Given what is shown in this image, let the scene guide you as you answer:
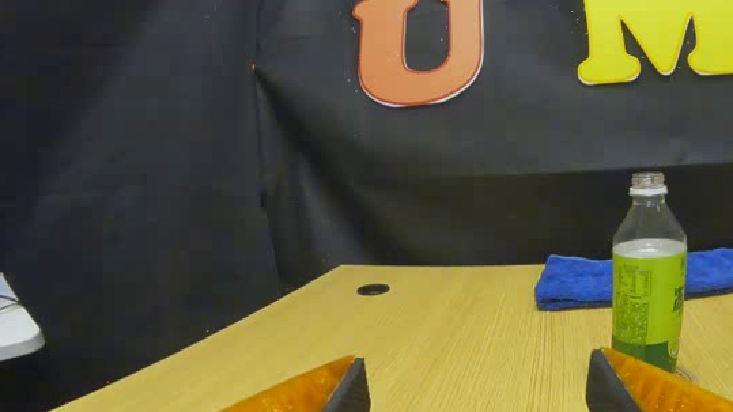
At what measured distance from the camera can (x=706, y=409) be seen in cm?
7.9

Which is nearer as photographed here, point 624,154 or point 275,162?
point 624,154

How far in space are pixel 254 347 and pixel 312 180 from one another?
1.634 feet

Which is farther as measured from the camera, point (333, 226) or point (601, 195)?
point (333, 226)

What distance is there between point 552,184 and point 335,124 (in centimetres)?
43.0

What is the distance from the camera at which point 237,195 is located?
0.887 metres

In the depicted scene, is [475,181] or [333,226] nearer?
[475,181]

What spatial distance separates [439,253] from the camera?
30.05 inches

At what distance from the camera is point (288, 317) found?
1.831 feet

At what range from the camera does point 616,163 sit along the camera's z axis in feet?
1.919

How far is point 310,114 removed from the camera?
0.860 m

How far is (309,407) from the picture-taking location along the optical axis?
4.66 inches

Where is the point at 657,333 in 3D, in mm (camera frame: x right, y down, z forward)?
(208, 114, 256)

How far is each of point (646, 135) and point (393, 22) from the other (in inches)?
20.67

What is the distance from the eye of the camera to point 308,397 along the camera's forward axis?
0.123m

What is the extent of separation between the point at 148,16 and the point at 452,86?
66.2 cm

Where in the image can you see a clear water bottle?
[648, 269]

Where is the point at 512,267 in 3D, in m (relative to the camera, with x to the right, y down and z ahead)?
(0.233, 0.116, 0.673)
